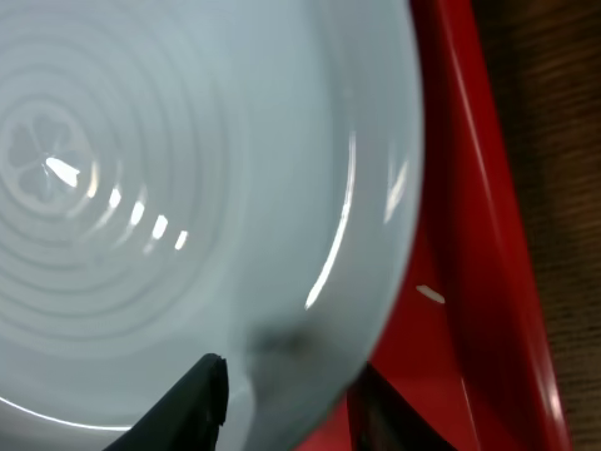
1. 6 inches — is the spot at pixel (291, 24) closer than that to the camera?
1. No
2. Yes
2
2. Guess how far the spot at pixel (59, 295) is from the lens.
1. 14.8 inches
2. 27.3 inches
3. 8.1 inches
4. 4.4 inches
4
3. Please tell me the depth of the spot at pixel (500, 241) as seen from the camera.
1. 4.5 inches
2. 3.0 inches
2
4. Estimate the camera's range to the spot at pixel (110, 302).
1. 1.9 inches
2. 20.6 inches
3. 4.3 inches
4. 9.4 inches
3
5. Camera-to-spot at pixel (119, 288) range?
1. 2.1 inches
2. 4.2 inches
2
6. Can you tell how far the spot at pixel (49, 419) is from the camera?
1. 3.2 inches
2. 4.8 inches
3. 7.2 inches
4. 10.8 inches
2
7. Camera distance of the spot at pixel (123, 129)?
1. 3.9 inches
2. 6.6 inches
1
